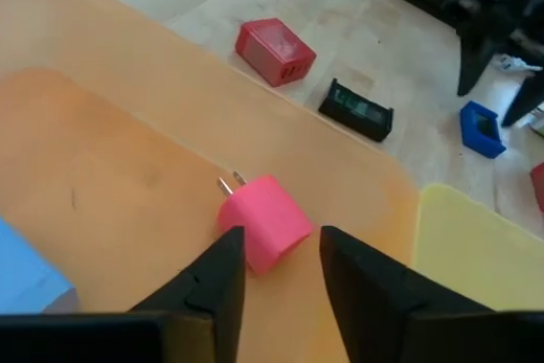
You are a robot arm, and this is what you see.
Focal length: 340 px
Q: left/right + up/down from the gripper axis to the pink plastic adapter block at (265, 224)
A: It's 0.1 in left and 0.9 in down.
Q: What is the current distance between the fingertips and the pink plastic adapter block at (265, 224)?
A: Around 2.3 in, I'd say.
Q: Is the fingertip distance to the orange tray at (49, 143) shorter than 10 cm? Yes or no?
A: No
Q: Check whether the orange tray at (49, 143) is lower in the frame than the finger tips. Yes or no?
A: No.
